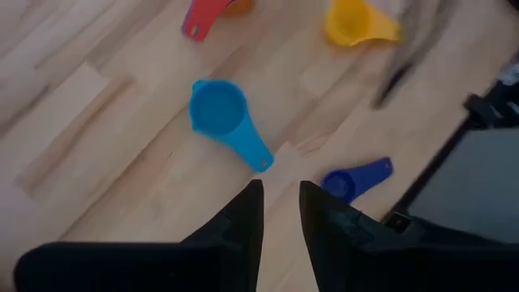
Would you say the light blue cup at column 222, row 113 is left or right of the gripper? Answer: Left.
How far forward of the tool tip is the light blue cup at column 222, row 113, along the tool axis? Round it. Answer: Approx. 25 centimeters.
